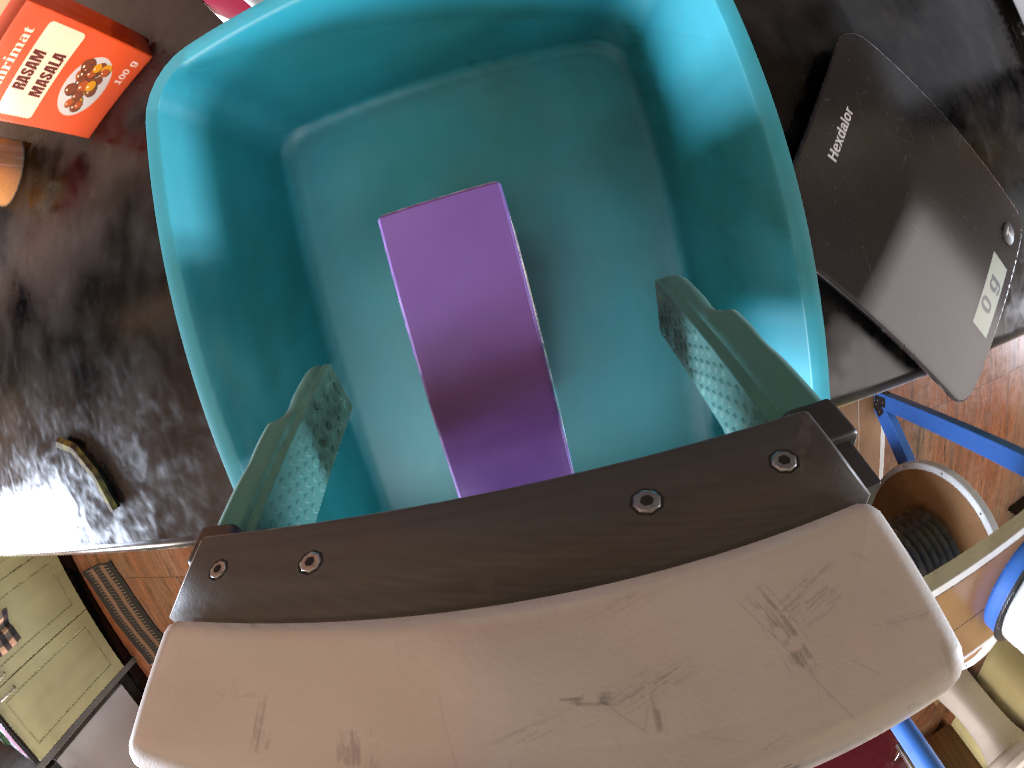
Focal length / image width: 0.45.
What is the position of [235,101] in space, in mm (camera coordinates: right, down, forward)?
(-131, -134, 165)

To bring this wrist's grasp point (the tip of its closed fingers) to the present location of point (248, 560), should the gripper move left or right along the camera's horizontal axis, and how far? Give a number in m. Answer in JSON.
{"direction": "left", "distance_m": 0.038}

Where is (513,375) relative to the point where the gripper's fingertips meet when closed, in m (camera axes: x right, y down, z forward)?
(0.006, 0.011, -0.036)

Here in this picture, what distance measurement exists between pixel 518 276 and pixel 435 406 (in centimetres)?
3.9

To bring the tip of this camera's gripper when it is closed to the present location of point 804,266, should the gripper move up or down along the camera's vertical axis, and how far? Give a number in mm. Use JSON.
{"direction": "up", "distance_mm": 27}

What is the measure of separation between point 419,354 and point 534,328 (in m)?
0.029

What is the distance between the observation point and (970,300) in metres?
0.205

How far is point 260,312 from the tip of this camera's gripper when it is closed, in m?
0.116

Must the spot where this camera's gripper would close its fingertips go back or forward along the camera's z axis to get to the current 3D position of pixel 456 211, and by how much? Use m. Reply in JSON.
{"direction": "back", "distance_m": 0.045}

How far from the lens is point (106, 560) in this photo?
1.420 meters

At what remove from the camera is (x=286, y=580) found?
0.061 metres

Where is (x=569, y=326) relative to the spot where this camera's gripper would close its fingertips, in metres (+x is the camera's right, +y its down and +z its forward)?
(0.036, -0.017, 0.085)

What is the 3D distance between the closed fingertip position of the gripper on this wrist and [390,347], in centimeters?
10.9

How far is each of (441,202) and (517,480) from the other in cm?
7.4

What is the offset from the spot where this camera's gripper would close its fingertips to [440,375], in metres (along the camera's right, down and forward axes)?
(-0.012, 0.011, -0.036)

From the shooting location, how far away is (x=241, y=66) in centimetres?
14.3

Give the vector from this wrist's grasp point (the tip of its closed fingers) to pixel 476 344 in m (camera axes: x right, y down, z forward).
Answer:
(-0.003, 0.003, -0.038)

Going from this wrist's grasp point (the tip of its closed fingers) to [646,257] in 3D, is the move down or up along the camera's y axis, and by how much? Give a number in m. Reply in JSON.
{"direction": "up", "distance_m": 0.053}

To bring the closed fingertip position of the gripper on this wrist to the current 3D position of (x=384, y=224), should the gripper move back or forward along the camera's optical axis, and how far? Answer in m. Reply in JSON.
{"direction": "back", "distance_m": 0.044}

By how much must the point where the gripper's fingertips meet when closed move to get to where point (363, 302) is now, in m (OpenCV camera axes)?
(-0.074, -0.031, 0.087)
